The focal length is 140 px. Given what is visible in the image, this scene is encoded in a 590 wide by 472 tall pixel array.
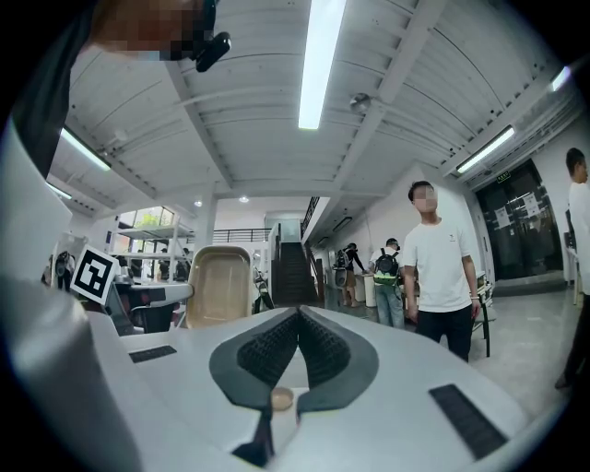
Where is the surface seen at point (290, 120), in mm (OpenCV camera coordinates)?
(-101, -1546, 1502)

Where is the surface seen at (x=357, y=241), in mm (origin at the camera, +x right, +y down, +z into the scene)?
(2005, 95, 4554)

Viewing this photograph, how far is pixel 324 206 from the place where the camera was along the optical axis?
11.535 ft

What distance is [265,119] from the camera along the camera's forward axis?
4.777 feet

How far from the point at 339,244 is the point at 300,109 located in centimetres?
556.9

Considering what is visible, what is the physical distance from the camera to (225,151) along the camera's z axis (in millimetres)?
1877

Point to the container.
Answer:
(218, 287)

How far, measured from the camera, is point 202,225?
2.354m

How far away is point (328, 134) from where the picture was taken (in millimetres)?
1720

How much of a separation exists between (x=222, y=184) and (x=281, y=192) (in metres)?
1.257

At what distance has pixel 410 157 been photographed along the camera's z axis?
1985 millimetres

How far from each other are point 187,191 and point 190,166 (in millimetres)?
752

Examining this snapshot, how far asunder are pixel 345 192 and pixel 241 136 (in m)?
2.220

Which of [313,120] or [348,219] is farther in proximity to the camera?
[348,219]

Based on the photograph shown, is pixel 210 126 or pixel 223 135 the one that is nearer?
pixel 210 126

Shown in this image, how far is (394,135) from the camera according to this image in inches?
63.42

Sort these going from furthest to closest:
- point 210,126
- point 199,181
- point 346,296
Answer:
point 346,296 > point 199,181 > point 210,126

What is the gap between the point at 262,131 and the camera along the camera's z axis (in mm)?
1627
